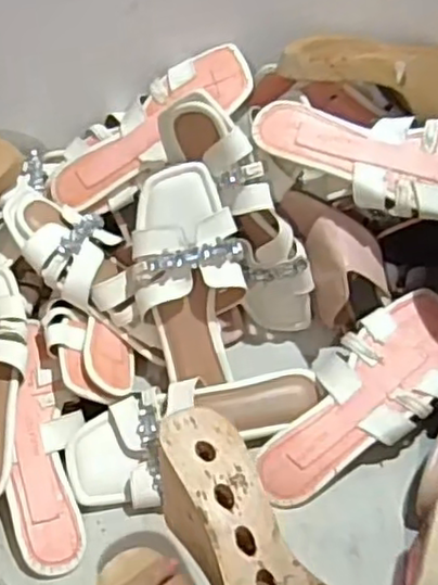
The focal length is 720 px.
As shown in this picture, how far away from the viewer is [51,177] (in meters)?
0.765

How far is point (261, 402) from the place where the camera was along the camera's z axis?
0.686 m

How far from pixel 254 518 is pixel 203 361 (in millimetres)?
215

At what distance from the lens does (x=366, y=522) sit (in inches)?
24.65

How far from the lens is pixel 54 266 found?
674 mm

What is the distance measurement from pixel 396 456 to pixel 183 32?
466mm

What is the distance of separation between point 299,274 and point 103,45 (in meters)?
0.308

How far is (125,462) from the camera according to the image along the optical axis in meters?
0.629

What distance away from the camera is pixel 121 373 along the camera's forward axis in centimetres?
66.5

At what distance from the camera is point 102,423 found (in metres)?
0.643

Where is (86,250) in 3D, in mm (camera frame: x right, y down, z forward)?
(-131, -40, 689)

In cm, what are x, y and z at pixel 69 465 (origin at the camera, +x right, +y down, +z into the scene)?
(-13.3, 15.3, 61.7)

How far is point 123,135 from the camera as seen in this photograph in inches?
29.42

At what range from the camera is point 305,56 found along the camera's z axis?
0.698 meters

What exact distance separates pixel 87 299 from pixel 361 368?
260mm

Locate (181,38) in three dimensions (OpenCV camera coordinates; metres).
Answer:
(-0.043, -0.260, 0.761)

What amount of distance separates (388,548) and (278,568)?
0.168 m
